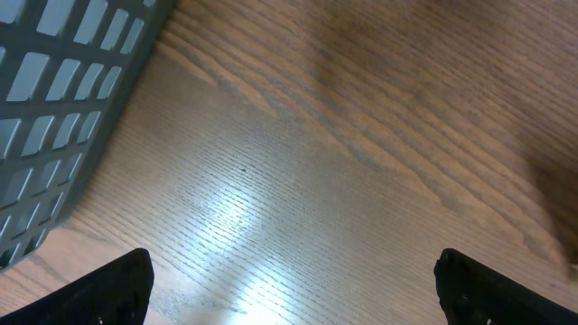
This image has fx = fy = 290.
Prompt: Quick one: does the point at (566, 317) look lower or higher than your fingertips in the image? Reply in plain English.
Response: In the image, the point at (566, 317) appears lower than the fingertips.

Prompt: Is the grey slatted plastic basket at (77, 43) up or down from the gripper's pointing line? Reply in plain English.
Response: In gripper coordinates, the vertical direction toward the grey slatted plastic basket at (77, 43) is up.

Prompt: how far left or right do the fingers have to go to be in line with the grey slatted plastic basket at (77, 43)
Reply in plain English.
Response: For the grey slatted plastic basket at (77, 43): 113 millimeters left.

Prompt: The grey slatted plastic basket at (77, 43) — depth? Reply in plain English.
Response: Depth: 154 millimeters.

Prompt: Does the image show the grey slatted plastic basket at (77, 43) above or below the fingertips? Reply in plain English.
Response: The grey slatted plastic basket at (77, 43) appears above the fingertips in the image.

